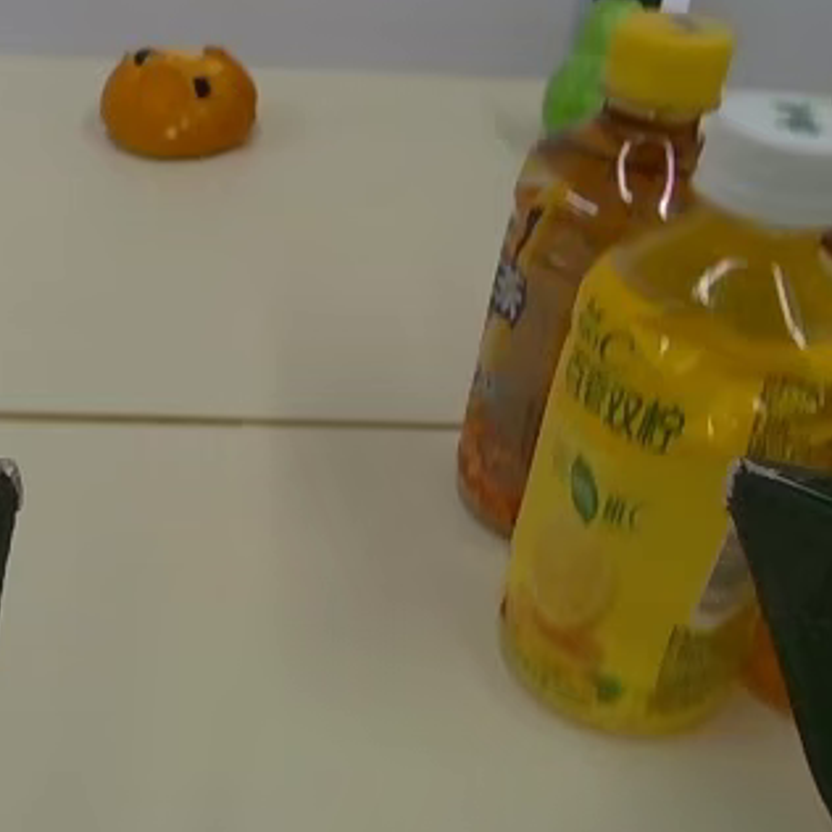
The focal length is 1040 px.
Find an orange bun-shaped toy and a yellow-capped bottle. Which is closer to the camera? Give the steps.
Orange bun-shaped toy: at (175, 104), depth: about 52.9 cm
Yellow-capped bottle: at (720, 346), depth: about 20.1 cm
Depths: 20.1 < 52.9
Closer: yellow-capped bottle
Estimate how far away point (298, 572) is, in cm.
30.5
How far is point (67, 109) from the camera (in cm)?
59.8
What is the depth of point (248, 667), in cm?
27.5
